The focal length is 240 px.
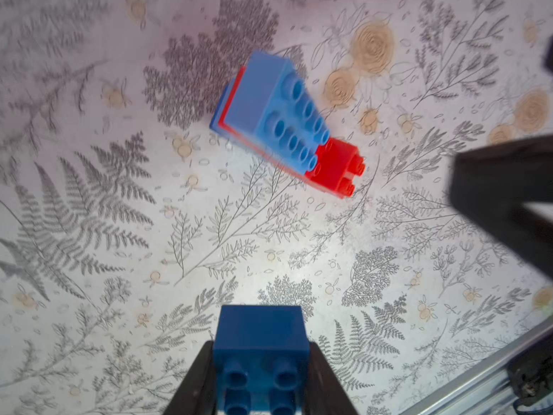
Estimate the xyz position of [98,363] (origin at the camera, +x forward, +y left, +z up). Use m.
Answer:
(0.202, 0.160, -0.131)

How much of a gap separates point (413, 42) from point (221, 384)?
25.6 cm

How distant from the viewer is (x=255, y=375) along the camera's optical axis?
0.08 metres

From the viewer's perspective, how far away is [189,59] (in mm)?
173

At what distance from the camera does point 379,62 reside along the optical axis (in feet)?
0.66

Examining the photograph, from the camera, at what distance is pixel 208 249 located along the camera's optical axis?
0.667 feet

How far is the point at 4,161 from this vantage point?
0.16 m

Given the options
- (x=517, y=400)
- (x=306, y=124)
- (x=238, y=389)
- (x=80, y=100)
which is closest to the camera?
(x=238, y=389)

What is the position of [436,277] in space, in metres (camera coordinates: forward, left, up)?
(0.257, -0.166, -0.069)

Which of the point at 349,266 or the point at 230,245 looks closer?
the point at 230,245

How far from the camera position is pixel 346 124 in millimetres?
206

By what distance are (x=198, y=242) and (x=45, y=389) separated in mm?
187

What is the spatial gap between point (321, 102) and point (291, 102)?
10.3 cm

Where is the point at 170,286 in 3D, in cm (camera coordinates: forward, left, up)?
(20.2, 9.3, -6.5)

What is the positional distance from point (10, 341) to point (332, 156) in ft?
0.96

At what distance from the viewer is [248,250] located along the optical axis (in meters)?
0.21

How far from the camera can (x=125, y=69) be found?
6.54 inches

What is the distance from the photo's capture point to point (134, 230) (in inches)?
7.40

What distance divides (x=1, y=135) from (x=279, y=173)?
201 mm

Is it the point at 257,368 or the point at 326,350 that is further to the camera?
the point at 326,350

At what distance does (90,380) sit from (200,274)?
0.453ft

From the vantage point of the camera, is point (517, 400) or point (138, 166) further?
point (517, 400)

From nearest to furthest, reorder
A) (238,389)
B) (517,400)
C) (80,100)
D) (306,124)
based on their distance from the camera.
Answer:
(238,389), (306,124), (80,100), (517,400)
